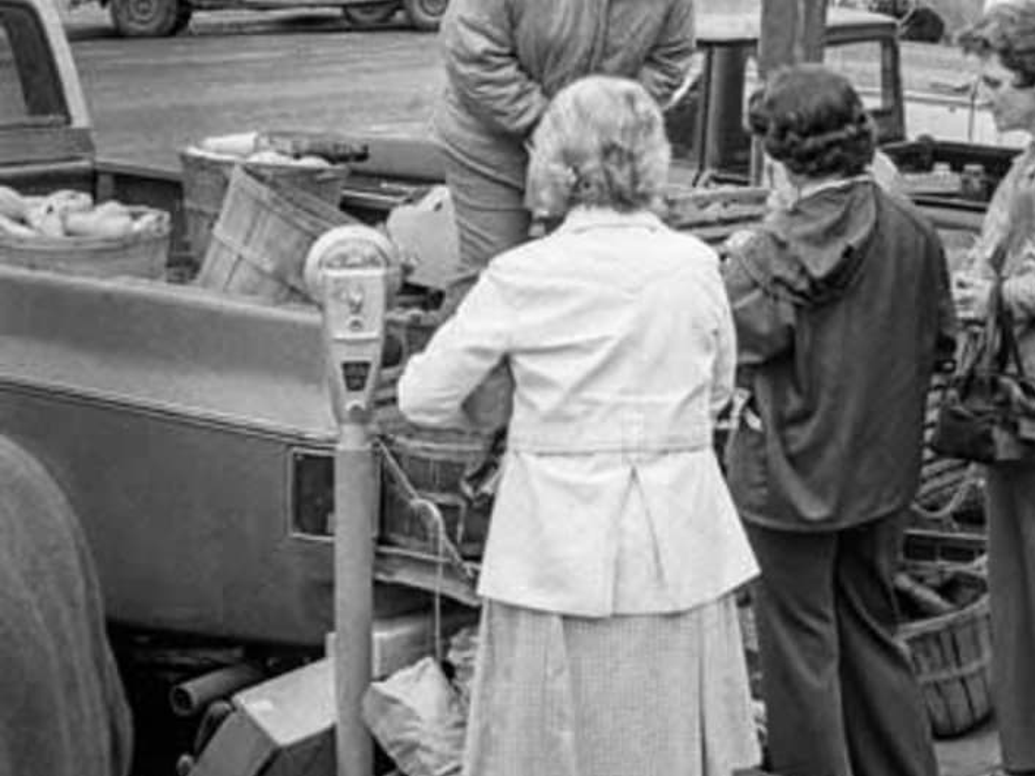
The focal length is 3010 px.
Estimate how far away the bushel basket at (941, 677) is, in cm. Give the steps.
Edge pixels: (943, 611), (982, 729)
Real size ≈ 31.1 cm
Size in the image = sqrt((982 - 943)^2 + (729 - 611)^2) = 124 px
Distance = focal length * real size / size in the image = 3010 * 31.1 / 124 = 754.9 cm
